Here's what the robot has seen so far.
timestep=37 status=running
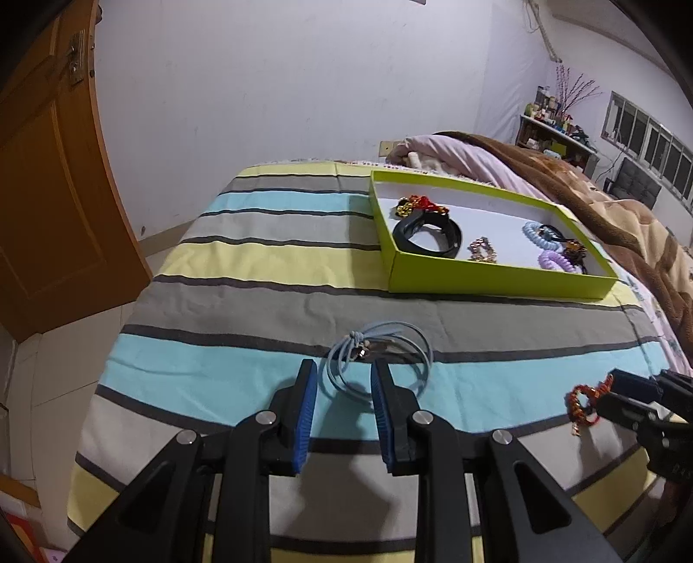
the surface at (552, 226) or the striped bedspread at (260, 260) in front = the striped bedspread at (260, 260)
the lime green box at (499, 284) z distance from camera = 17 centimeters
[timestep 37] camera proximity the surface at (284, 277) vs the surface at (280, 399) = the surface at (280, 399)
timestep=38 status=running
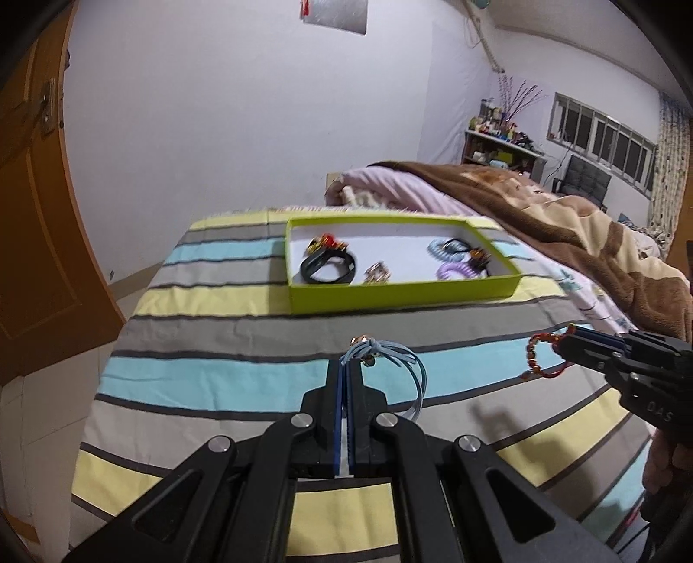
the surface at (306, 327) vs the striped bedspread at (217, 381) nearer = the striped bedspread at (217, 381)
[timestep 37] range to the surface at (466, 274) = 17 centimeters
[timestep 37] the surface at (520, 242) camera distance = 24 centimeters
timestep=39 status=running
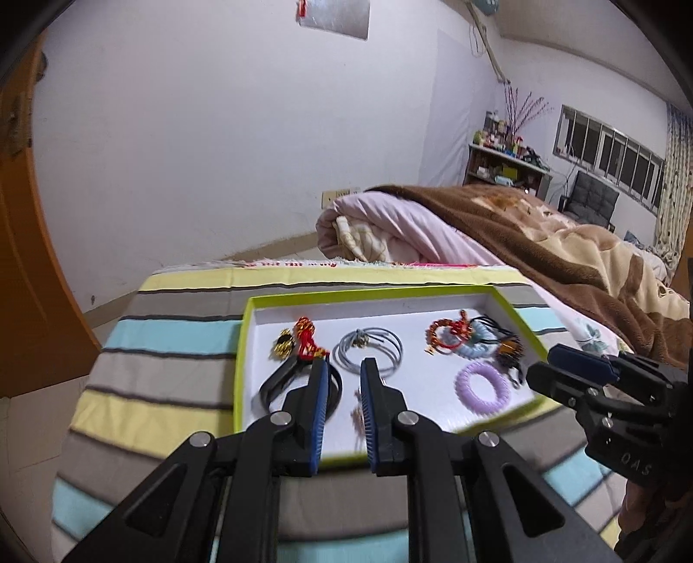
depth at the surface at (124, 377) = 18 centimeters
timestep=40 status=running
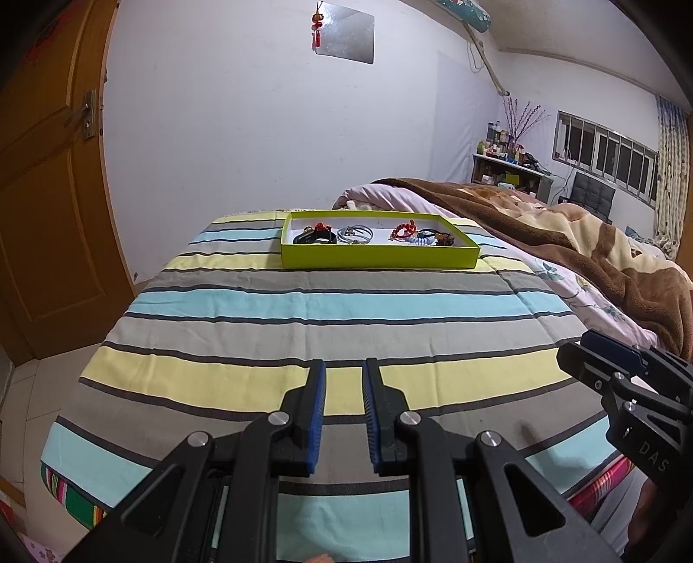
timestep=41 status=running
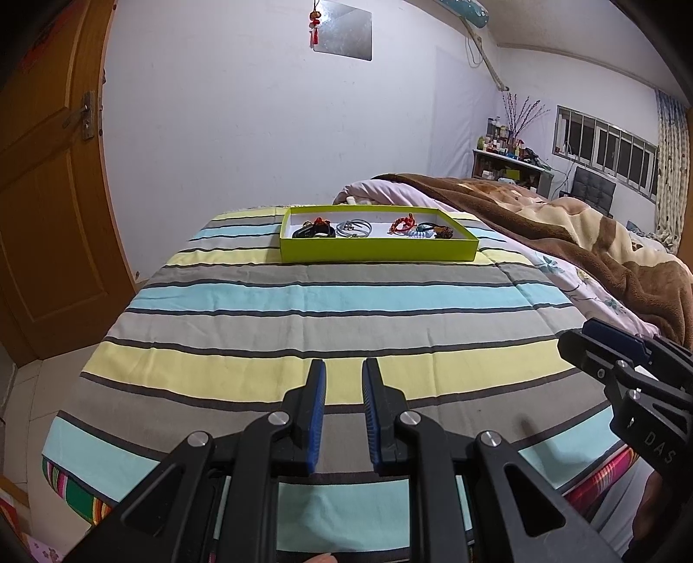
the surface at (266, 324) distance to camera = 24 centimeters
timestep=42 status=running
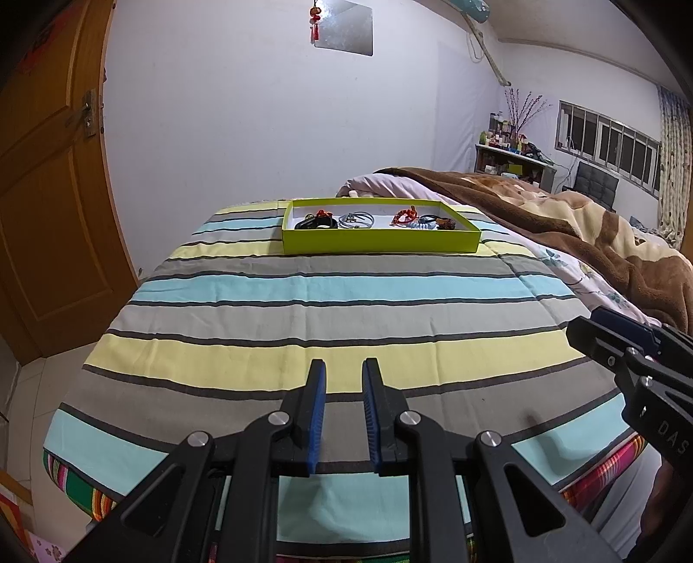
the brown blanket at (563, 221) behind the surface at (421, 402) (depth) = 42 centimeters
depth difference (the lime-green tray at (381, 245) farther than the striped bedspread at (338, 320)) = 10 centimeters
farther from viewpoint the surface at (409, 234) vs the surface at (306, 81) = the surface at (306, 81)
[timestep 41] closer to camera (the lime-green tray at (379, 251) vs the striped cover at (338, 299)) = the striped cover
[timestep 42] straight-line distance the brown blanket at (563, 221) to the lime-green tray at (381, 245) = 70 centimeters
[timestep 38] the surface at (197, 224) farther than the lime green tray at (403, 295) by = 14 centimeters
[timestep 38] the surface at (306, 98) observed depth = 103 centimeters
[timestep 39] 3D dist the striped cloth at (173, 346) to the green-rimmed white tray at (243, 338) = 9 centimeters
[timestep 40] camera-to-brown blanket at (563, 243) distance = 59 centimeters
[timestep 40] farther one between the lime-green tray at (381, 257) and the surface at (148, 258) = the surface at (148, 258)
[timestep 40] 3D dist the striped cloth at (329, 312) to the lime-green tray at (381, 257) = 11 centimeters
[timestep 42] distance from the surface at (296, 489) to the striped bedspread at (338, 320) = 15 centimeters
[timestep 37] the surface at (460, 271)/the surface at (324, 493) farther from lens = the surface at (460, 271)
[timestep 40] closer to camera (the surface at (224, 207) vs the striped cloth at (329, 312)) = the striped cloth at (329, 312)
